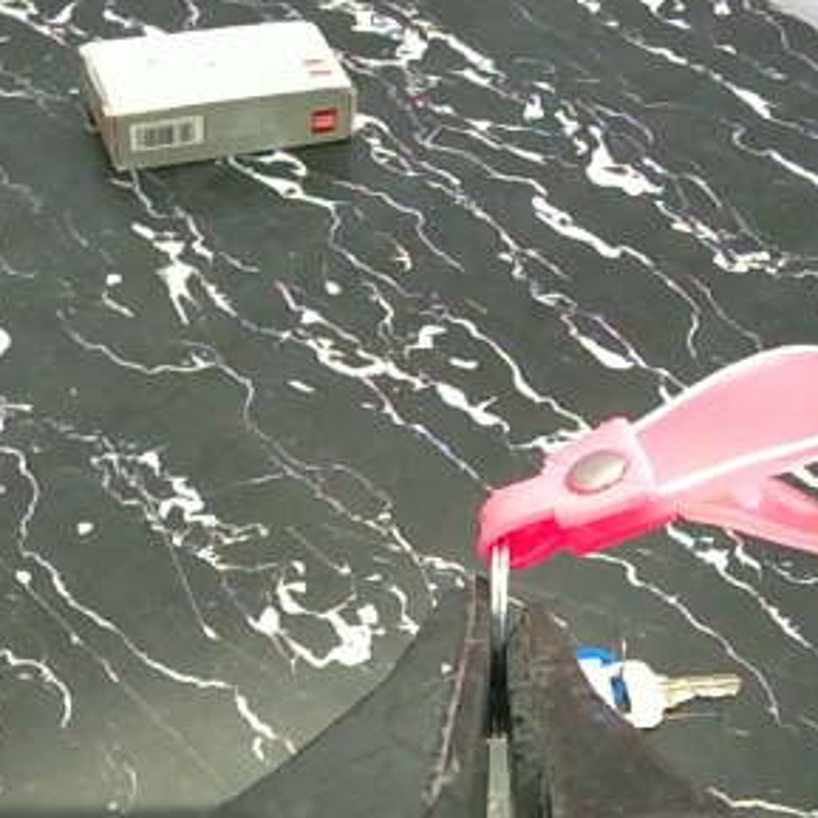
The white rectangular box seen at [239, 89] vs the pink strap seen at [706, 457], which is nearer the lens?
The pink strap.

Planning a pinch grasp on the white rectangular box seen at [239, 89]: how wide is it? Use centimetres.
5.9 cm

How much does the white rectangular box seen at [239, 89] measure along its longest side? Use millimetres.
It comes to about 116 mm.

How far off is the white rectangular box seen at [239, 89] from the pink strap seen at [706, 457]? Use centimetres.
That's roughly 43.3 cm.

